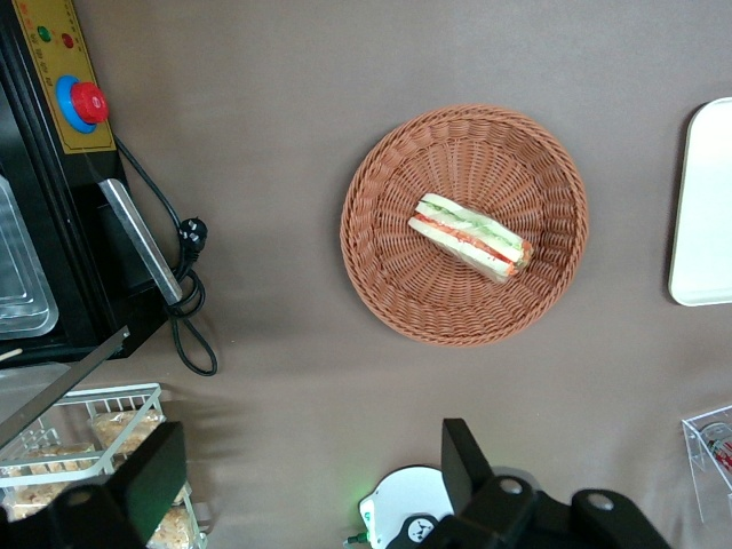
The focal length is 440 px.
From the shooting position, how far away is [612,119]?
53.6 centimetres

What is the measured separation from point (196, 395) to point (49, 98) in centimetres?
42.7

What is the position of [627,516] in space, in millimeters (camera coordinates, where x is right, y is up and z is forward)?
(55, -50, 94)

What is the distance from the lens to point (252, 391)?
667mm

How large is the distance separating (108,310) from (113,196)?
12.5cm

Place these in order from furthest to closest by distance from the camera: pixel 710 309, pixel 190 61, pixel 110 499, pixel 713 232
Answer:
pixel 710 309 > pixel 713 232 > pixel 190 61 > pixel 110 499

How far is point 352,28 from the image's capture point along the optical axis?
1.665 feet

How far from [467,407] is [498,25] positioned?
513 millimetres

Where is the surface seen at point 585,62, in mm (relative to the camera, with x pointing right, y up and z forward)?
(253, 256, 516)

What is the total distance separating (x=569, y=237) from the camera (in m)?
0.538

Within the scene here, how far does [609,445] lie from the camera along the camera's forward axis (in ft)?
2.266

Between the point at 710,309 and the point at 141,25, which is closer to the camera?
the point at 141,25

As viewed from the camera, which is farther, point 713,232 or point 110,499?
point 713,232

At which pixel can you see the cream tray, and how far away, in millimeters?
(700, 205), 565 millimeters

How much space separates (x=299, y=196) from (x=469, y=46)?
10.62 inches

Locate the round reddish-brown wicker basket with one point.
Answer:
[389,275]

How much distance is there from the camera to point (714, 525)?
0.738 metres

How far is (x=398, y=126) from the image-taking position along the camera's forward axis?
49.3cm

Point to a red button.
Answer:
(84,103)

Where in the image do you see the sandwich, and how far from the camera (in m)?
[471,238], 0.492 m

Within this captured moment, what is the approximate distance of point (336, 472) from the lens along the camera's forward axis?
0.714 m
